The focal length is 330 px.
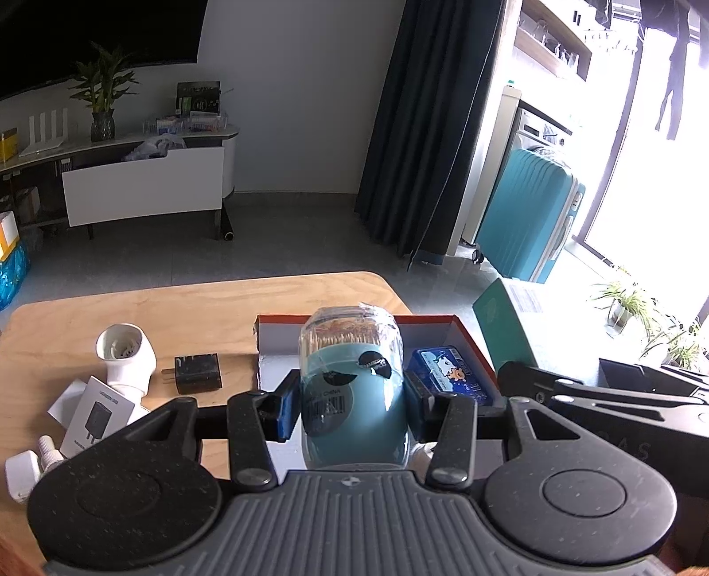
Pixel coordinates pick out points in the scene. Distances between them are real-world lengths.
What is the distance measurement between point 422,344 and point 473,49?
1.13m

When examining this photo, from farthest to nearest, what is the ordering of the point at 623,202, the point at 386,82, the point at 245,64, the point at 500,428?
1. the point at 623,202
2. the point at 386,82
3. the point at 245,64
4. the point at 500,428

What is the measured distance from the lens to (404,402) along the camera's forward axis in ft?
0.39

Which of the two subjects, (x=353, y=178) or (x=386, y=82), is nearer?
(x=386, y=82)

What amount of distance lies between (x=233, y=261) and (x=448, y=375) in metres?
1.03

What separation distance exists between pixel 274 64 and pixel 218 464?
1.53 metres

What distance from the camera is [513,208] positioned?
4.240ft

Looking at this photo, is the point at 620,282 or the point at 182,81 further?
the point at 620,282

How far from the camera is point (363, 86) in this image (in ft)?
4.43

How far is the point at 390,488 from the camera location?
0.06 m

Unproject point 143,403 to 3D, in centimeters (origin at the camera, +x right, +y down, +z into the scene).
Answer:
(-19.7, 9.2, 25.3)

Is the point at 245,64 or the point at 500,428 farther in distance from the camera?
the point at 245,64

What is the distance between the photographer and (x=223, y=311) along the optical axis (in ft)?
1.25

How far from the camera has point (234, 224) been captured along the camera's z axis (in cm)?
139.0

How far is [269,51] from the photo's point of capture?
110.3 centimetres

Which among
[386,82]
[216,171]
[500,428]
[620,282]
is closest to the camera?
[500,428]

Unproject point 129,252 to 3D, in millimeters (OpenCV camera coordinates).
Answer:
(-895, -209, 1084)

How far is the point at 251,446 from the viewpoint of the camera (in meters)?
0.07

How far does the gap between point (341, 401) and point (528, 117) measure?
5.822ft

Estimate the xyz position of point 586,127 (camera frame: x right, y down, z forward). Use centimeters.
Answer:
(188.0, -144.0, 191.7)

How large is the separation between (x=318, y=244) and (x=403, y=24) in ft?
3.74

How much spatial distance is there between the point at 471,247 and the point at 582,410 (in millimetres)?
1774

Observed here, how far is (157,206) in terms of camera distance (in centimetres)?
96.0
